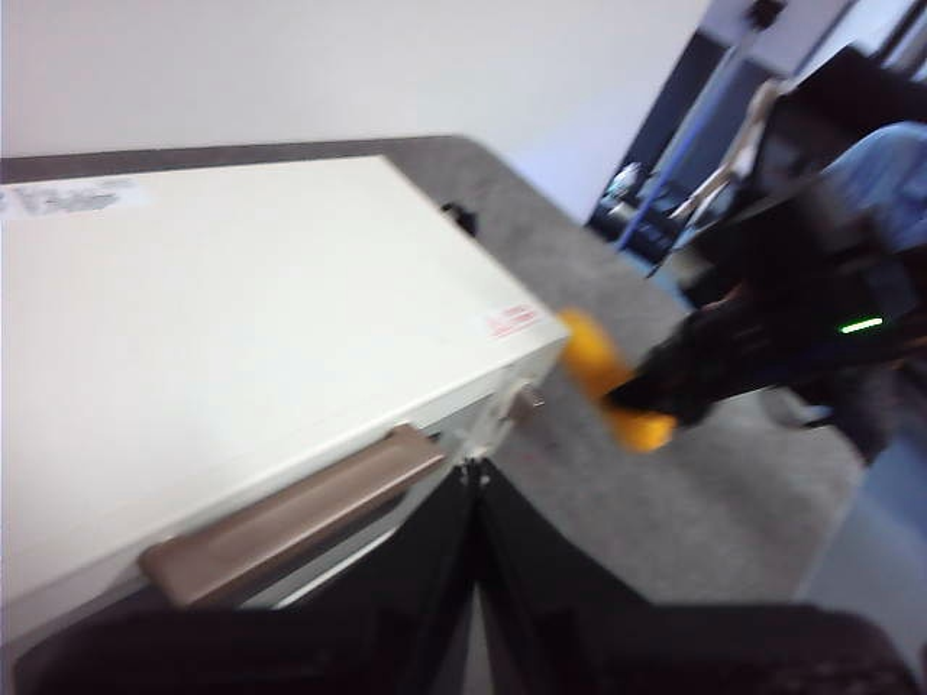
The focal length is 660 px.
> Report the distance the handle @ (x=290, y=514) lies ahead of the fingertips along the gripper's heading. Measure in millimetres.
119mm.
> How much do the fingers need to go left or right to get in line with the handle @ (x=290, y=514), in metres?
Left 0.075m.
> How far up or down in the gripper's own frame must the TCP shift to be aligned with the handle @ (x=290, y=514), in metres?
Down 0.084m.
